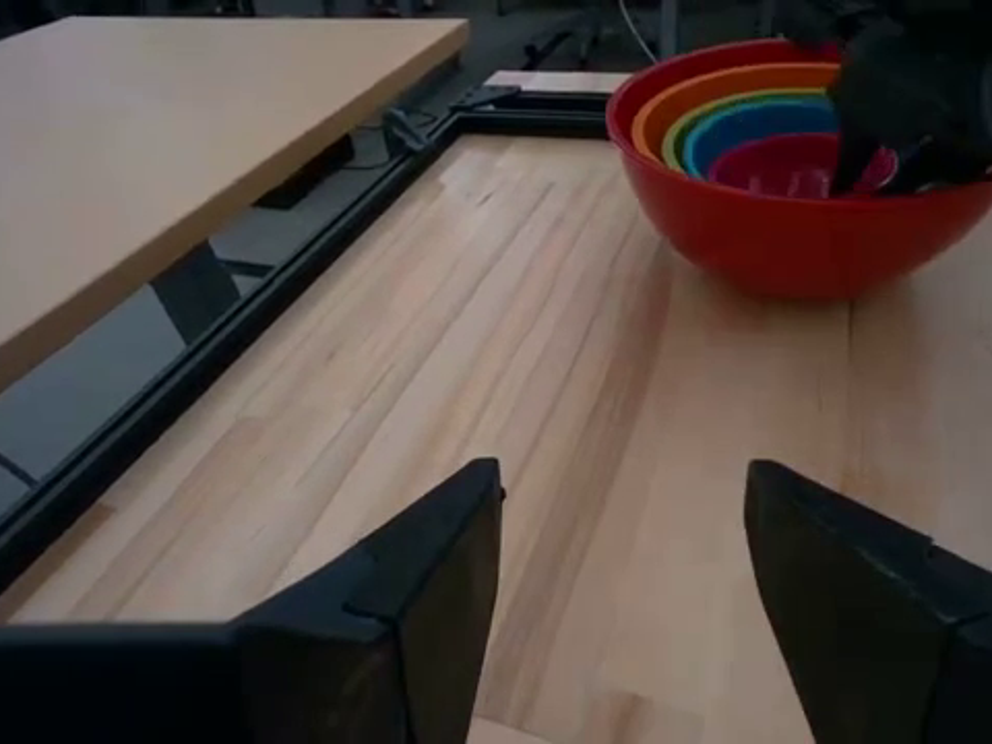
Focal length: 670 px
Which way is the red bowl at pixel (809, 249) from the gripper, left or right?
right
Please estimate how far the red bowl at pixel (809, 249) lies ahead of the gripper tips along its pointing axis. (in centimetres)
26.8 cm
